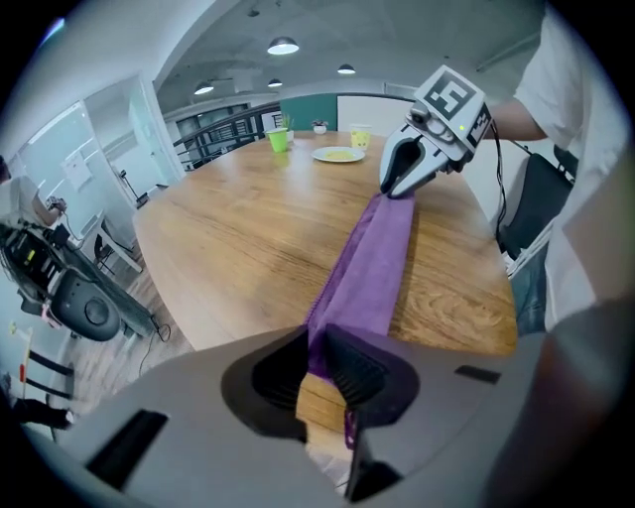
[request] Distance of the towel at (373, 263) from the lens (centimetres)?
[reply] around 15.0 cm
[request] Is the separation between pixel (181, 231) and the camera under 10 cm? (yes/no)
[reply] no
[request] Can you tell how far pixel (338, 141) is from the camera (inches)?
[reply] around 21.2 in
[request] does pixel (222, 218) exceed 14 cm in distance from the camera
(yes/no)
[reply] yes
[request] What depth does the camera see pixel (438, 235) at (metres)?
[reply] around 0.184 m
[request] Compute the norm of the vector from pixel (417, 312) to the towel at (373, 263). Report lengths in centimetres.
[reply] around 6.6 cm
